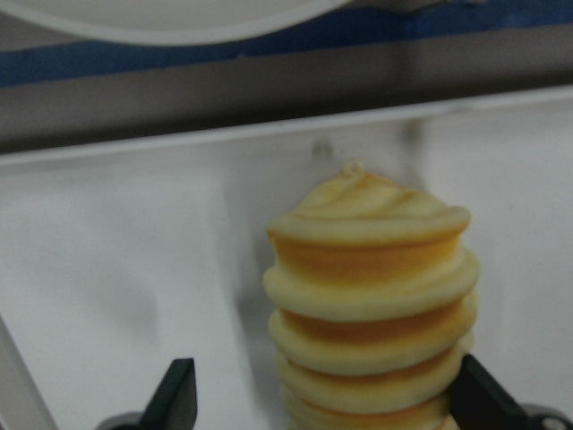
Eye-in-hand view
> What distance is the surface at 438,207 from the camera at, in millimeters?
117 millimeters
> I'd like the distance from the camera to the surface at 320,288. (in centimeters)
11 centimeters
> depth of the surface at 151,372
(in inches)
7 inches
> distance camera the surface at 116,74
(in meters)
0.13 meters
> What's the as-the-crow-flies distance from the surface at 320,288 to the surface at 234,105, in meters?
0.06 meters
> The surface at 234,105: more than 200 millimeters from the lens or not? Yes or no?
no
